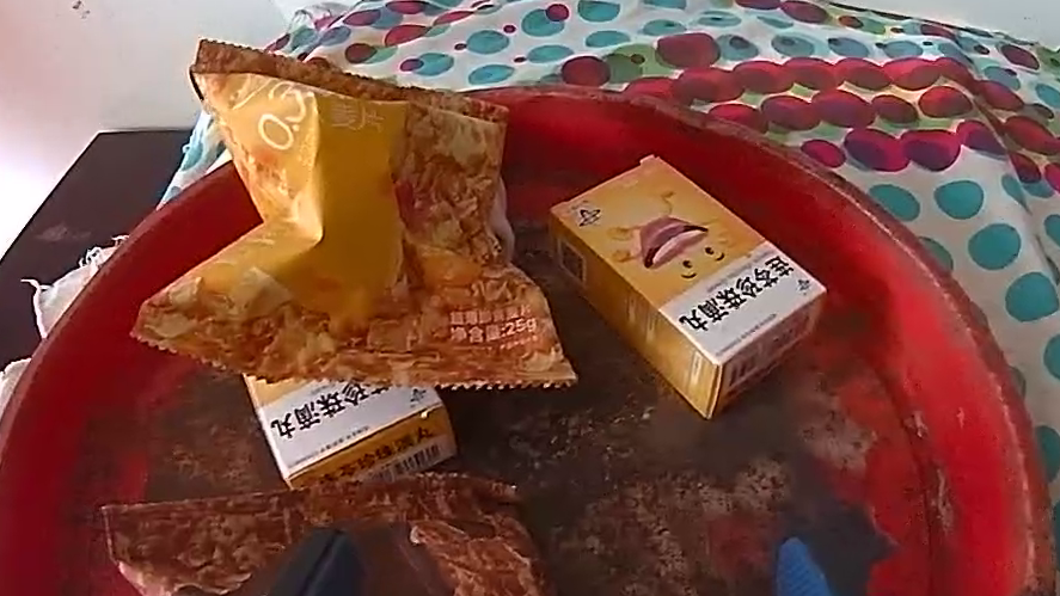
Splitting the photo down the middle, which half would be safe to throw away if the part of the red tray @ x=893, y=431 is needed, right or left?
left
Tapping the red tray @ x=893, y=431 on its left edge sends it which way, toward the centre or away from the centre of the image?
away from the centre
